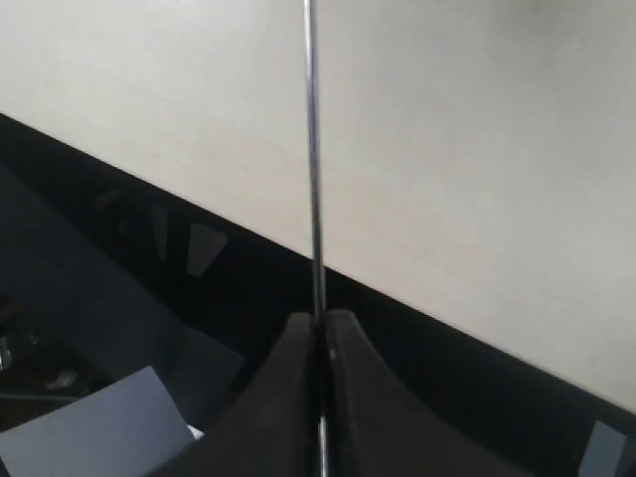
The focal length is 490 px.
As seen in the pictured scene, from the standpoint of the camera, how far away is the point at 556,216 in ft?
0.520

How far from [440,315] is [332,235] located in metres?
0.053

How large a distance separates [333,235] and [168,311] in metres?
0.208

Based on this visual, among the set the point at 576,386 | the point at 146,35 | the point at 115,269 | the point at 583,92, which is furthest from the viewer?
the point at 115,269

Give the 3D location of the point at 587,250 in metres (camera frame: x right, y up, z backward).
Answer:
(0.087, -0.011, -0.158)

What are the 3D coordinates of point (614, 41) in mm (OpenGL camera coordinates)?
(82, 49, -136)

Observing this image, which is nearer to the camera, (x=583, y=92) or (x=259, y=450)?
(x=259, y=450)

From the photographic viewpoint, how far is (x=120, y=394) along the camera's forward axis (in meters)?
0.257

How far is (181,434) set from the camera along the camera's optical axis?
0.272 metres

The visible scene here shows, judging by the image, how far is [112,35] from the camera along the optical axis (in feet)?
0.707

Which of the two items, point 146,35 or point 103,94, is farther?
point 103,94

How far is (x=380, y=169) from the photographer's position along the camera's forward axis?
7.10 inches

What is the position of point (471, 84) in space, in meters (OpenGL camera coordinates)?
(0.049, 0.042, -0.157)

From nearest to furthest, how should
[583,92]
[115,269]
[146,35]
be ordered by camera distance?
[583,92] < [146,35] < [115,269]

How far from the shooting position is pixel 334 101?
0.179 metres

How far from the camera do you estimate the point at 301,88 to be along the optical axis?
18.3 cm

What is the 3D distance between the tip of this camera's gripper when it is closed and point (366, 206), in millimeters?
80

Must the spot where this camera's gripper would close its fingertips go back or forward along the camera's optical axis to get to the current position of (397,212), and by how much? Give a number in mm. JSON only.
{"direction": "forward", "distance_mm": 63}

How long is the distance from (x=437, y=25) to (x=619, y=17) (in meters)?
0.049

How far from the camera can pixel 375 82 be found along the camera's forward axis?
0.170 meters

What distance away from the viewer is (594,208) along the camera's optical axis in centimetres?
15.3

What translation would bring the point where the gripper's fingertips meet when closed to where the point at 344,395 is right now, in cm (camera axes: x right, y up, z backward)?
(0.3, 0.5, 4.0)

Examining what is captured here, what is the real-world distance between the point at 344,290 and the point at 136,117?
12.3 cm

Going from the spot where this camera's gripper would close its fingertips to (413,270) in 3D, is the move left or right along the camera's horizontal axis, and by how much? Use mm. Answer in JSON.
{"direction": "right", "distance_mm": 36}

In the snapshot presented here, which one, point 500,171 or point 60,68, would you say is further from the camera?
point 60,68

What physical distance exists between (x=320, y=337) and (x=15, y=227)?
11.34 inches

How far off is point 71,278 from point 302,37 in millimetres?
255
